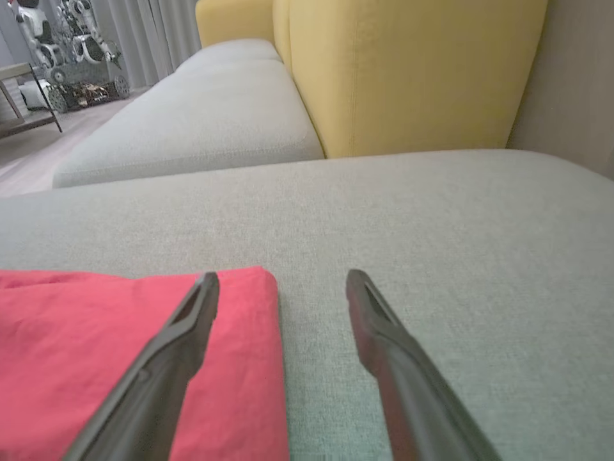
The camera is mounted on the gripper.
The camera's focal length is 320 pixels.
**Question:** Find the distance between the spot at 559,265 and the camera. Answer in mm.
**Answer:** Maybe 241 millimeters.

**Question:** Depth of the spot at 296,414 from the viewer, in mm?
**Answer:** It's about 156 millimeters away.

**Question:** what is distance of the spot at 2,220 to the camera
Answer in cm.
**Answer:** Depth: 33.7 centimeters.

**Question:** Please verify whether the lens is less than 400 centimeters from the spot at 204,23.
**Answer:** Yes

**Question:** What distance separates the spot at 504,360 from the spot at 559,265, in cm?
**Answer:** Straight line: 10.7 centimeters.

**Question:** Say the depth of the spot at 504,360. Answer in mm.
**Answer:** 178 millimeters or so.

